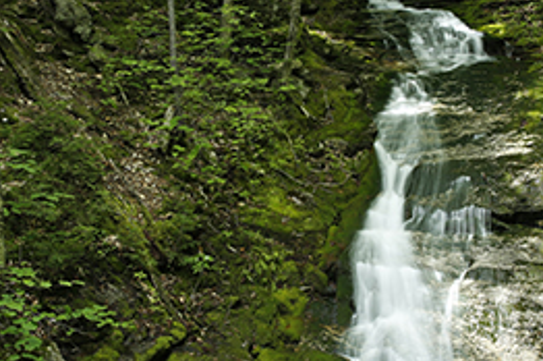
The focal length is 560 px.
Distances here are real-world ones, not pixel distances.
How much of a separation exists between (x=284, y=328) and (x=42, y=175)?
163 inches

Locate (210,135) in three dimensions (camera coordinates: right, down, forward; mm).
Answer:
(-1266, -898, 11292)

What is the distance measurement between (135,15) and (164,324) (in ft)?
28.1

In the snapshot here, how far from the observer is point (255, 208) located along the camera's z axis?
10200mm

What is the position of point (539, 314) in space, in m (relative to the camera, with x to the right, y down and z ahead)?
(3.82, 1.92, 8.10)

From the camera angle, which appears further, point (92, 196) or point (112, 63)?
point (112, 63)

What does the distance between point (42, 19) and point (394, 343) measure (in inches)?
390

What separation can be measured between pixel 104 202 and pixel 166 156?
246 cm

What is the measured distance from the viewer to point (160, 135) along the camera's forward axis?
1064 centimetres

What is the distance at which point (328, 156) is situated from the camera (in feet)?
39.1

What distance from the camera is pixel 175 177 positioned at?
33.0 feet

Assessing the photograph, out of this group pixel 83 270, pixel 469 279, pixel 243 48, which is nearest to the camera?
pixel 83 270

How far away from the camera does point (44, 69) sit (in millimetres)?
10837

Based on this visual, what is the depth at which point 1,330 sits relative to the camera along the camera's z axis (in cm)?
587

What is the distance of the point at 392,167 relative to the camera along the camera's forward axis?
11741 mm

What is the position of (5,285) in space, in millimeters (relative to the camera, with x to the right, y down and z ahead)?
(-2988, 1175, 6078)

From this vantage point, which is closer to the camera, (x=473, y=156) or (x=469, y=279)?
(x=469, y=279)

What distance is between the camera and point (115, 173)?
9.24 m

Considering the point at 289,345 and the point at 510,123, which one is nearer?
the point at 289,345

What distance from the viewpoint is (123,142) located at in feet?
33.7

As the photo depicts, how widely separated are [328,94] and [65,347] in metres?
8.96

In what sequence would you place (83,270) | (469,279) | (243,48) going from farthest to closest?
(243,48) → (469,279) → (83,270)

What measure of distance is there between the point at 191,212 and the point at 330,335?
9.85ft
